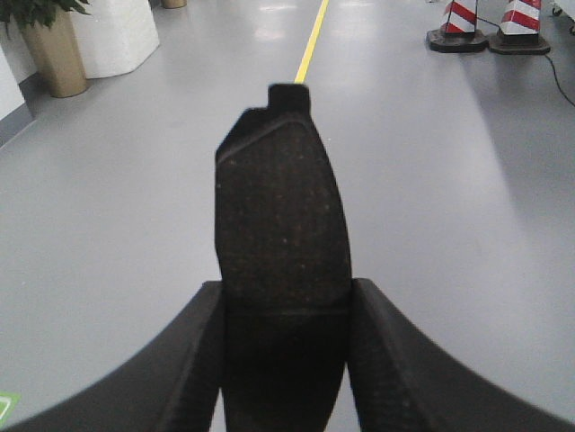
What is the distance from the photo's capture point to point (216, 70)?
308.1 cm

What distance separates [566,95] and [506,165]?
0.851 m

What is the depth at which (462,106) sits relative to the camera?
8.014 ft

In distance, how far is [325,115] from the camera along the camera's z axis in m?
2.449

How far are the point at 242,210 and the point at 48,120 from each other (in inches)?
115.37

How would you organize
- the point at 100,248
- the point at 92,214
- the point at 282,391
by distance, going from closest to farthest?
the point at 282,391
the point at 100,248
the point at 92,214

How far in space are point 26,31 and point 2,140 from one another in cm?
69.2

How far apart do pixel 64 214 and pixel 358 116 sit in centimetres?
152.5

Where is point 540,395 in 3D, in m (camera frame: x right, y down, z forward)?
(0.645, 0.494, 1.141)

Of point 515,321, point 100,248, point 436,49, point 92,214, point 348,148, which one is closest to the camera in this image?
point 515,321

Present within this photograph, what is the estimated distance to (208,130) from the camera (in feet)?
7.820

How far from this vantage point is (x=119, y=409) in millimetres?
71

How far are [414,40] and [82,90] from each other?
2376 millimetres

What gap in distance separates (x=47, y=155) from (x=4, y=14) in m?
0.874

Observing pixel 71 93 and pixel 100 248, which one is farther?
pixel 71 93

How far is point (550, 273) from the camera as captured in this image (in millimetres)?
1466

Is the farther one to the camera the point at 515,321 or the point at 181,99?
the point at 181,99

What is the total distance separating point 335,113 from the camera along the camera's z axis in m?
2.461

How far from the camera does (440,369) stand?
0.083m

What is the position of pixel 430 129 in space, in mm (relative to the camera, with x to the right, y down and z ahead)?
(728, -371, 2267)

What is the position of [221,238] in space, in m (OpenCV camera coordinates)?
(-0.018, 0.010, 0.123)

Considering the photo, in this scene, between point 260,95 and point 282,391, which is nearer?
point 282,391

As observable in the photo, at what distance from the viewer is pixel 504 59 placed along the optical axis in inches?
114.83
